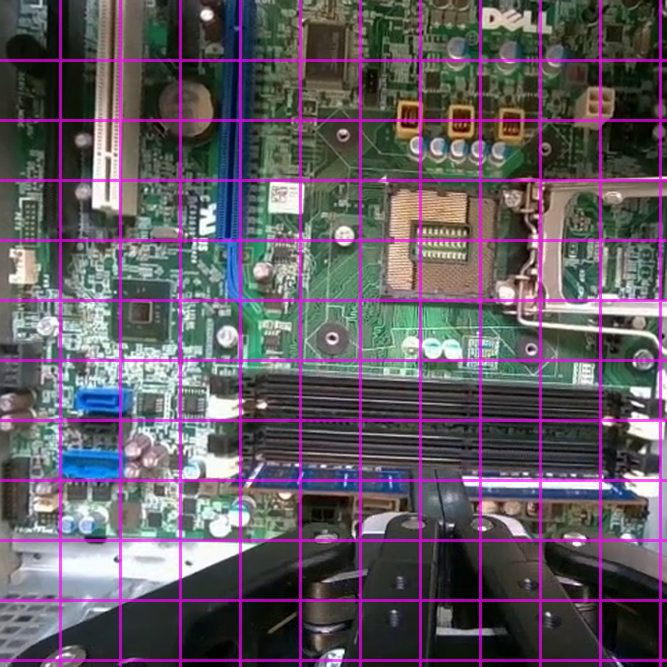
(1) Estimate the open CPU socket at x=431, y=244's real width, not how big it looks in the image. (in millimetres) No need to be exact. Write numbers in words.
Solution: thirty-nine millimetres
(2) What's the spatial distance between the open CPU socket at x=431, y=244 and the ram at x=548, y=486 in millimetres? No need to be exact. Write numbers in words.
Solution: ninety-five millimetres
